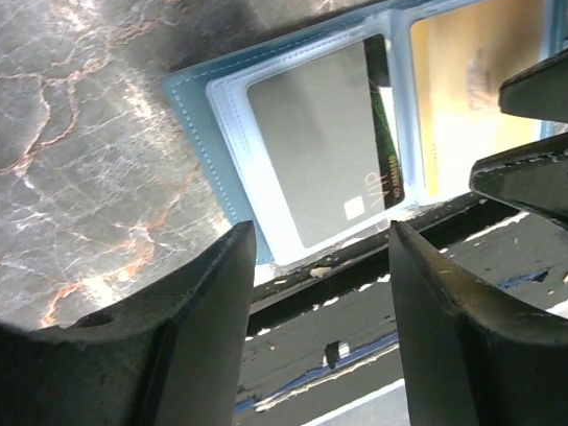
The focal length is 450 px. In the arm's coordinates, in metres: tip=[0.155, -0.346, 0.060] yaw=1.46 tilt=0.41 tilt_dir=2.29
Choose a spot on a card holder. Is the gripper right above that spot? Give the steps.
Card holder: pixel (285, 107)
Where the gripper would land: (293, 170)
Error right in the image ≈ -0.002 m
Error up in the image ≈ 0.027 m
Image right, in the arm's axes = (cos(yaw), sin(yaw)) = (cos(1.46), sin(1.46)) = (0.111, 0.994)
Image up, in the arm's axes = (-sin(yaw), cos(yaw)) = (-0.994, 0.111)
Move = error right × image right + error up × image up = -0.002 × (0.111, 0.994) + 0.027 × (-0.994, 0.111) = (-0.027, 0.001) m
New position = tip + move = (0.155, -0.346) + (-0.027, 0.001) = (0.128, -0.345) m
Length of the move = √((-0.027)² + 0.001²) = 0.027 m
Lined up (within 0.02 m)? 0.027 ≥ 0.02, so no
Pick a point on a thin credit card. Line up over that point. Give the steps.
Thin credit card: pixel (475, 42)
Where the gripper would land: (293, 170)
Error right in the image ≈ 0.072 m
Error up in the image ≈ 0.045 m
Image right, in the arm's axes = (cos(yaw), sin(yaw)) = (cos(1.46), sin(1.46)) = (0.111, 0.994)
Image up, in the arm's axes = (-sin(yaw), cos(yaw)) = (-0.994, 0.111)
Move = error right × image right + error up × image up = 0.072 × (0.111, 0.994) + 0.045 × (-0.994, 0.111) = (-0.037, 0.077) m
New position = tip + move = (0.155, -0.346) + (-0.037, 0.077) = (0.118, -0.269) m
Length of the move = √((-0.037)² + 0.077²) = 0.085 m
Lined up already (within 0.02 m)? 0.085 ≥ 0.02, so no
